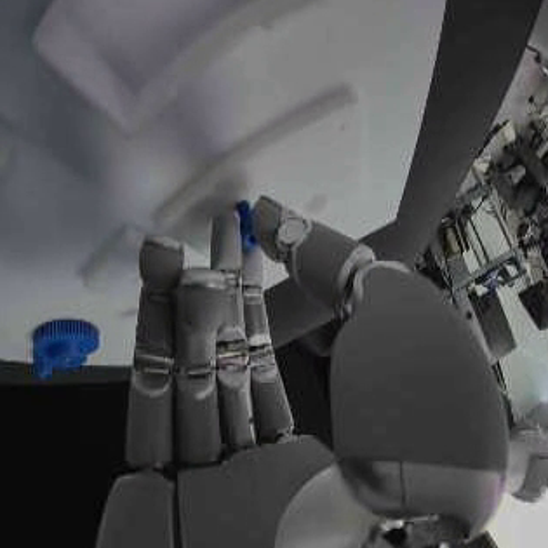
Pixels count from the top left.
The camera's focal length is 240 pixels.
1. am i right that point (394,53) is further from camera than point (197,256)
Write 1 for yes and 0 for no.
0
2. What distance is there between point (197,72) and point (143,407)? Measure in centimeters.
9.8 centimetres.
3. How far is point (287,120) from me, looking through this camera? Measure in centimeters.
10.0 centimetres.
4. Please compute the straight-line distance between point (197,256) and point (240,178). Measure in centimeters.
6.2 centimetres.
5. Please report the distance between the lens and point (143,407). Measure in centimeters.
7.3 centimetres.
